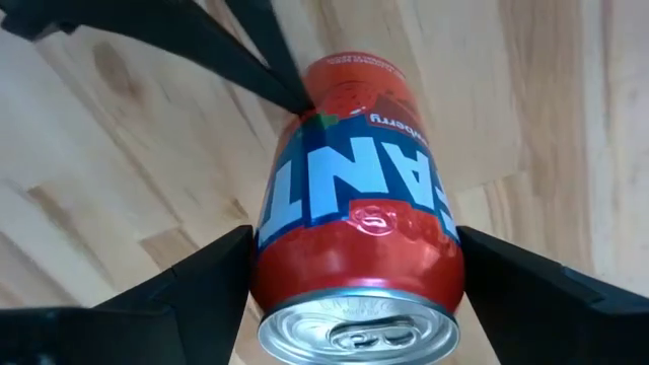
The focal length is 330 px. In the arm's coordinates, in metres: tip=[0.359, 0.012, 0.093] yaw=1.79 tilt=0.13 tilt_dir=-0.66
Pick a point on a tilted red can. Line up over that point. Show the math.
Tilted red can: at (357, 265)
Going straight down, the gripper lands at: (362, 239)
Offset right in the image ≈ -0.001 m
Offset up in the image ≈ 0.015 m (measured parallel to the ground, though from here the point appears below the landing spot)
Image right, in the arm's axes = (cos(yaw), sin(yaw)) = (cos(1.79), sin(1.79)) = (-0.217, 0.976)
Image up, in the arm's axes = (-sin(yaw), cos(yaw)) = (-0.976, -0.217)
Move = offset right * image right + offset up * image up = -0.001 * (-0.217, 0.976) + 0.015 * (-0.976, -0.217) = (-0.014, -0.004) m
Target = tip + move = (0.359, 0.012) + (-0.014, -0.004) = (0.345, 0.008) m
Distance to move = sqrt((-0.014)^2 + (-0.004)^2) = 0.015 m
Already lined up (within 0.02 m)? 0.015 < 0.02, so yes
